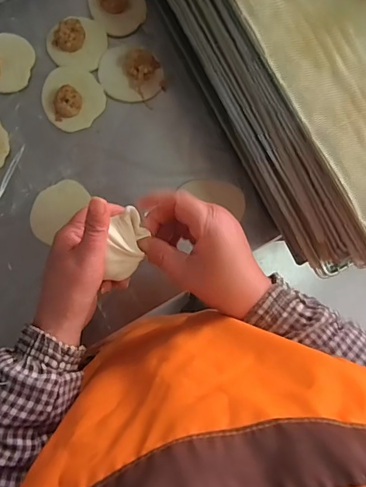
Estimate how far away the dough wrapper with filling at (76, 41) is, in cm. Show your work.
Edges: (46, 44), (107, 44)
Real size ≈ 8.7 cm
Size in the image = 107 − 46 = 61 px
Focal length ≈ 420 px
Distance = focal length × real size / size in the image = 420 × 8.7 / 61 = 59.9 cm
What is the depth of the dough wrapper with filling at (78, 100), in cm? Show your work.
Edges: (70, 67), (70, 133)
Real size ≈ 9.2 cm
Size in the image = 133 − 67 = 66 px
Distance = focal length × real size / size in the image = 420 × 9.2 / 66 = 58.5 cm
